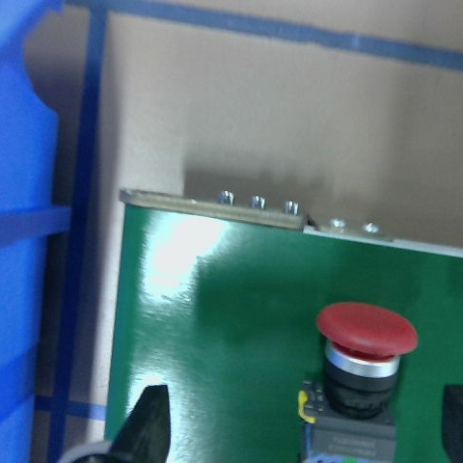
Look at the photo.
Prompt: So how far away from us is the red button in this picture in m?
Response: 0.182m

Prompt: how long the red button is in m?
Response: 0.042m

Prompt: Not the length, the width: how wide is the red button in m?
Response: 0.023m

